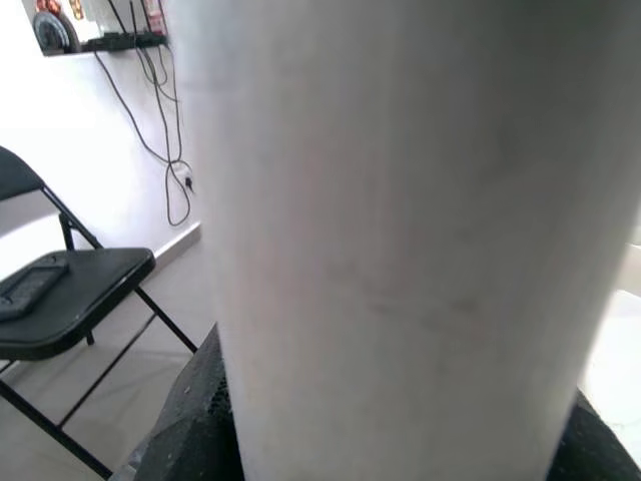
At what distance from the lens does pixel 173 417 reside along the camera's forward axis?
6.3cm

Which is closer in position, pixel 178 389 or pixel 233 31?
pixel 233 31

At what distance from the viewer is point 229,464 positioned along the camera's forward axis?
0.06 m

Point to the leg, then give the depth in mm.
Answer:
(402, 252), 49 mm

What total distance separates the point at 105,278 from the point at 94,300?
0.07 meters

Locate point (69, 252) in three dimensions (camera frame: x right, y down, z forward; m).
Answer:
(-0.597, 0.036, 0.960)

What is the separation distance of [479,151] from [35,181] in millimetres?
1234

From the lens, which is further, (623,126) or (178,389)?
(178,389)

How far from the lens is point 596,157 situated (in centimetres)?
4.6

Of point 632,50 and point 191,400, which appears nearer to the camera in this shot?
point 632,50

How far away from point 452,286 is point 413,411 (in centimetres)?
2.0

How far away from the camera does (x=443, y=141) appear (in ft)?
0.14

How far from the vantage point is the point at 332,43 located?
0.04 metres

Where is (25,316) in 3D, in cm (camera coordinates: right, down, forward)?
(-58.2, 15.7, 79.7)

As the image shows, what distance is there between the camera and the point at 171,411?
0.211ft

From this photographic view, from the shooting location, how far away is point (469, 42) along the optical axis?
4.1 cm

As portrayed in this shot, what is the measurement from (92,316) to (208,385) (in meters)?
0.85

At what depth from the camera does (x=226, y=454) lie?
2.43 inches
